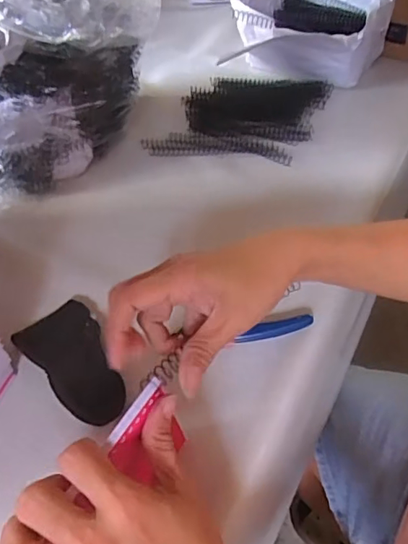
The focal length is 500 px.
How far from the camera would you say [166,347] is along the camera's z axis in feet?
1.105

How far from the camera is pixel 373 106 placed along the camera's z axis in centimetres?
61.5

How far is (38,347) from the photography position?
0.421 meters

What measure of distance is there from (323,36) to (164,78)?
0.249m

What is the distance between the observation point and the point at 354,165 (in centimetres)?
54.5

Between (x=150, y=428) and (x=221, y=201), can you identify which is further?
(x=221, y=201)

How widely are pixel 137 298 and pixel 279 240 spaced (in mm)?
101

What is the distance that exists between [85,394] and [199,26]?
2.256 feet

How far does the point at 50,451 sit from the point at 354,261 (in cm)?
25.7

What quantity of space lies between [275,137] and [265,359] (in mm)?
300

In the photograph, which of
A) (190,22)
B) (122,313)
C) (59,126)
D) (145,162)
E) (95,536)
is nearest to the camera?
(95,536)

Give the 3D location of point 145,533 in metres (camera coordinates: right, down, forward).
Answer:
(-0.028, 0.129, 0.261)

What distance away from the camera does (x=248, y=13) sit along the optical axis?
58.3cm

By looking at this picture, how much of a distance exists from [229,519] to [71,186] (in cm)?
39.2

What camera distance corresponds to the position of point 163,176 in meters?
0.568

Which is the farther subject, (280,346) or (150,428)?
(280,346)

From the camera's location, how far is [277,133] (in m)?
0.588

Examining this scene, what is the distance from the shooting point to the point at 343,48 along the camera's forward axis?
0.574 metres

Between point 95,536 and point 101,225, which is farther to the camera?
point 101,225

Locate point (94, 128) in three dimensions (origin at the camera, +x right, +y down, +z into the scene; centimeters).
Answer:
(-11.9, -15.8, 54.8)

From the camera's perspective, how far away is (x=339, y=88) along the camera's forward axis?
63.5 centimetres

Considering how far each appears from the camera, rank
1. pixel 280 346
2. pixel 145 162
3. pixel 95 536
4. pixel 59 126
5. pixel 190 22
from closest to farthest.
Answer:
pixel 95 536
pixel 280 346
pixel 59 126
pixel 145 162
pixel 190 22

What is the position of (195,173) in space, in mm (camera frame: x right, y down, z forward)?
(-9, -113, 562)
